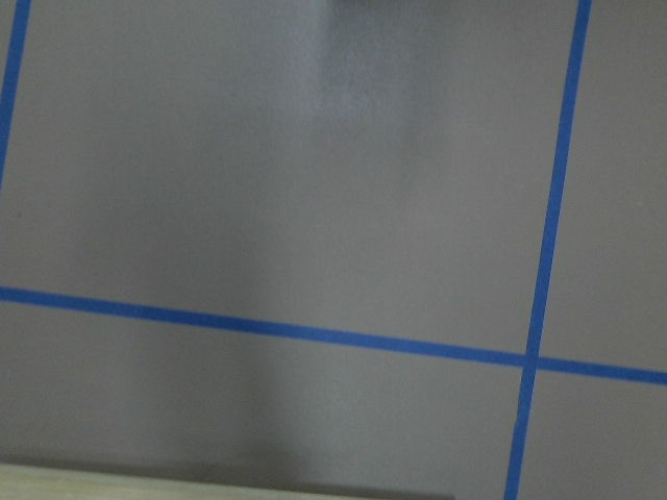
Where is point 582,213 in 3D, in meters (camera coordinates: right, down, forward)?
(0.185, -0.027, 0.360)

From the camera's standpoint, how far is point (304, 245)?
34.9cm

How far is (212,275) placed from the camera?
346 millimetres

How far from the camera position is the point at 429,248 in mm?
354

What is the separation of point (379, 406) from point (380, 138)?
197 mm

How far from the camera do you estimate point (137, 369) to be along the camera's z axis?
34.4 centimetres

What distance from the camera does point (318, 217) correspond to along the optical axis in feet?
1.148

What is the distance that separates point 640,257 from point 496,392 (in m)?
0.149

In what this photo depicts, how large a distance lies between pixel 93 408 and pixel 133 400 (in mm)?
29

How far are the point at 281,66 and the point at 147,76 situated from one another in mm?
96

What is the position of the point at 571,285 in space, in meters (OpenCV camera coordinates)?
(0.177, 0.028, 0.360)

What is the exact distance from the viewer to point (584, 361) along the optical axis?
1.185ft

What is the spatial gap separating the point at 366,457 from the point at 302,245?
16.3 cm

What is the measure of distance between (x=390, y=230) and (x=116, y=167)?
0.201 metres

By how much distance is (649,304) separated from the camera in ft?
1.192

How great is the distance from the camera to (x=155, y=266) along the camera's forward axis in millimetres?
344

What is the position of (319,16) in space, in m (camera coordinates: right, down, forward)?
(-0.011, -0.168, 0.349)

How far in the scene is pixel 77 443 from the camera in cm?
34.2
